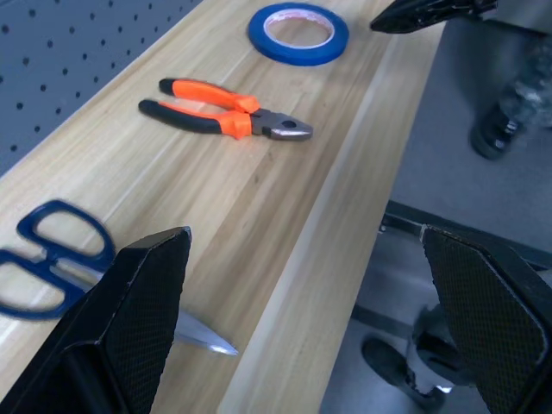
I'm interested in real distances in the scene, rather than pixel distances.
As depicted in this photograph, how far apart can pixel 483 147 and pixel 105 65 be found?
4.327 feet

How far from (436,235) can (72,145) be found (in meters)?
0.297

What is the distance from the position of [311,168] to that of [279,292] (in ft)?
0.359

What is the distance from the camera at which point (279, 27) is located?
39.3 centimetres

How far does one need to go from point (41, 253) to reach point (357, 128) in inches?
10.70

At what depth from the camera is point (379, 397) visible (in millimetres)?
830

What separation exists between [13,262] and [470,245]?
0.270m

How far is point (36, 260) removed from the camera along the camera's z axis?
0.759 ft

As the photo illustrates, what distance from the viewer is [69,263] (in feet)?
0.748

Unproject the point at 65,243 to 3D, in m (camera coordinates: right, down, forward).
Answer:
(-0.150, 0.025, 0.241)

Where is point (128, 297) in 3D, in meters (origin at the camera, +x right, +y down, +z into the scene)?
(-0.028, 0.017, 0.066)

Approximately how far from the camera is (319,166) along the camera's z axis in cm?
28.7

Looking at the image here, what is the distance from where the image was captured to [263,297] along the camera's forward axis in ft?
0.750

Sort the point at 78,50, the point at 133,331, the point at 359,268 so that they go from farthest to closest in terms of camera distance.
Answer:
the point at 78,50
the point at 359,268
the point at 133,331

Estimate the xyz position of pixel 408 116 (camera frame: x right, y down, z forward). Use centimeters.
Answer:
(12.7, -8.9, 32.3)

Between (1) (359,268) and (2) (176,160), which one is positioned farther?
(2) (176,160)

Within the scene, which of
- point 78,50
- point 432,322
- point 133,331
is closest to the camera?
point 133,331

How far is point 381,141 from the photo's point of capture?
0.305 meters

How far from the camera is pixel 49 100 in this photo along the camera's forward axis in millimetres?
275

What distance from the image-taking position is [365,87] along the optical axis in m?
0.343

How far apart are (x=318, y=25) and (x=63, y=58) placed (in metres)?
0.274

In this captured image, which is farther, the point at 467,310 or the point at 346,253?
the point at 346,253

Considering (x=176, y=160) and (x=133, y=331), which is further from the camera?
(x=176, y=160)
